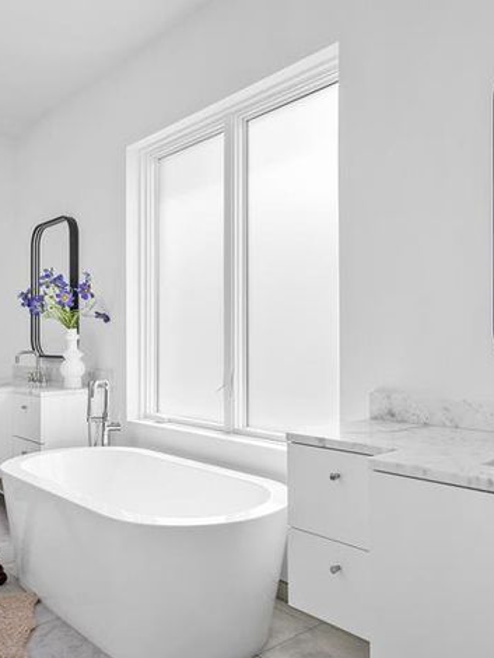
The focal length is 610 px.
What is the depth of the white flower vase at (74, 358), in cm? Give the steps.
Edge pixels: (73, 328), (73, 388)
Physical span ~ 37.9 cm
Span in the image = 388 - 328 = 60 px
Depth = focal length * physical span / span in the image = 610 * 37.9 / 60 = 385.3 cm
